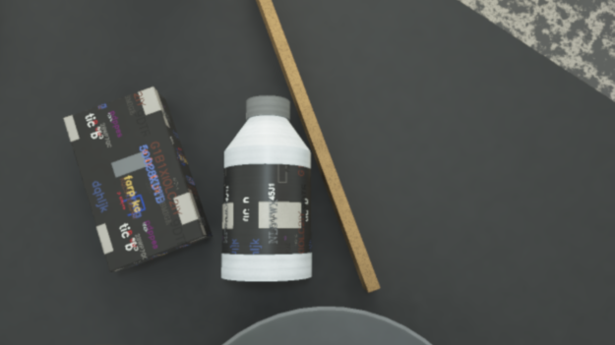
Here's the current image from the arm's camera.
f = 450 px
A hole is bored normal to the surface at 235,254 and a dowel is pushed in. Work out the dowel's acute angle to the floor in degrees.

52 deg.

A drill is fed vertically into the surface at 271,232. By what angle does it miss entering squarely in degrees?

8 deg.

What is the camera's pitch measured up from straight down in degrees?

8 deg.

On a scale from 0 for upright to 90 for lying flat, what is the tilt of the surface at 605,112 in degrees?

90 deg.

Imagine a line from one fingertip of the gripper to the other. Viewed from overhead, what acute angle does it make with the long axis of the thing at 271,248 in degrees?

88 deg.

